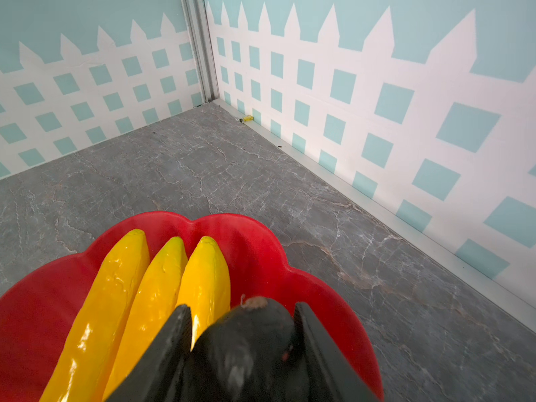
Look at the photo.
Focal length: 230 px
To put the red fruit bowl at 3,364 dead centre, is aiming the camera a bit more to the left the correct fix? yes
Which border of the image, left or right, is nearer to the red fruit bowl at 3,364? left
